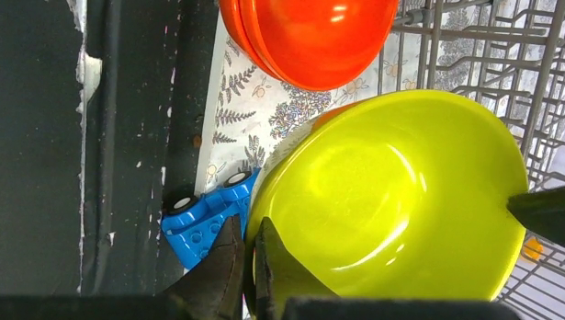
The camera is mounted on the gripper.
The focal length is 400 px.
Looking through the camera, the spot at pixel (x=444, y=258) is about 0.18 meters away.
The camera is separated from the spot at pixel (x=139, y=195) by 0.29 meters.
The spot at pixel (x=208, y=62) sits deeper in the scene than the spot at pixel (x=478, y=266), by 0.12 meters.
